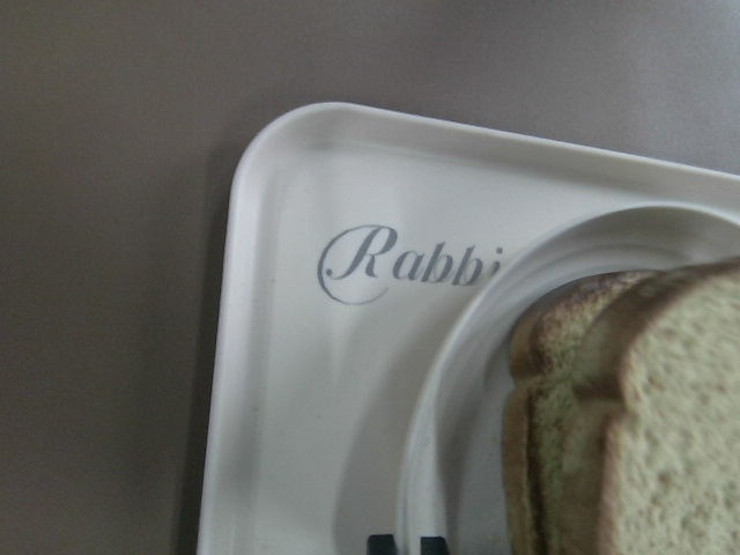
Need the farther of the spot at (548, 531) and the spot at (522, 253) from the camera.

The spot at (522, 253) is more distant.

From this vantage point, how far off is the spot at (608, 108)?

About 21.8 cm from the camera.

Along the viewing direction, how far away is the tray located at (289, 348)?

17.2 cm.

Identify whichever of the plate located at (463, 382) and the spot at (13, 287) lies farther from the camera.

The plate located at (463, 382), I'd say.

is the camera less than 30 cm away from the spot at (561, 287)

Yes

From the camera's point of view, is the spot at (214, 326) more than 40 cm away?

No

